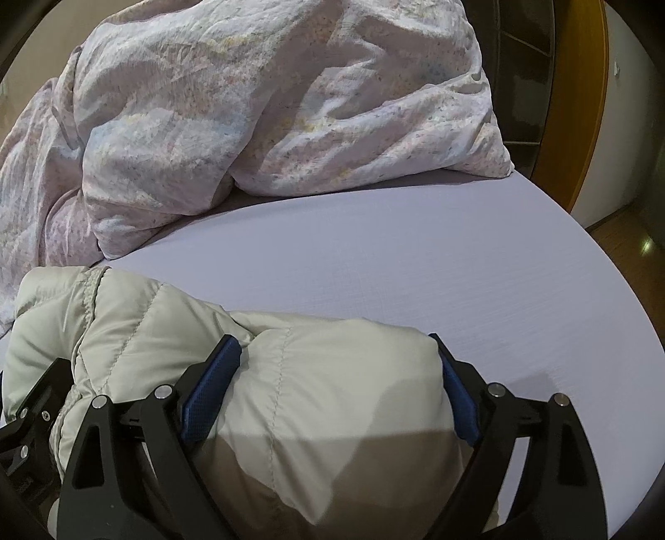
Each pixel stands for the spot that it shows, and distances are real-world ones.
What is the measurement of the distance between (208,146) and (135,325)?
0.576 ft

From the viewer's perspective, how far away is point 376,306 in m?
0.173

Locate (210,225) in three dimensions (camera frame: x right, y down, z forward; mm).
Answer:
(-128, -49, 245)

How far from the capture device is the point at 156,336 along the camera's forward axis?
105mm

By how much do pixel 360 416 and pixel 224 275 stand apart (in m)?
0.166

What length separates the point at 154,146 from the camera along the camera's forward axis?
18.7 centimetres

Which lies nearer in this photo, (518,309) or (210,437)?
(210,437)

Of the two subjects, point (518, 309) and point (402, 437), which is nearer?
point (402, 437)

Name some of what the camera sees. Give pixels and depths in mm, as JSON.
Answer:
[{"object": "jacket", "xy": [166, 316], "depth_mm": 115}, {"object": "bed", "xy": [346, 242], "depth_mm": 217}]

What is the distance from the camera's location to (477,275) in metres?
0.188

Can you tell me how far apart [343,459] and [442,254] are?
0.610ft

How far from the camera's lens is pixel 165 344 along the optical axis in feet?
0.344

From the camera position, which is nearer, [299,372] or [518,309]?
[299,372]

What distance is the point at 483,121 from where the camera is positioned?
0.717ft

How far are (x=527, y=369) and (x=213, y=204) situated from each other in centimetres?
33.2

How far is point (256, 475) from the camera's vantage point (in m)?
0.064

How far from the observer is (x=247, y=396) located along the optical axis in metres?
0.087

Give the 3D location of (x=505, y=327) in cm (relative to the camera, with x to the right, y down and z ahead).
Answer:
(13.2, 4.2, 15.4)
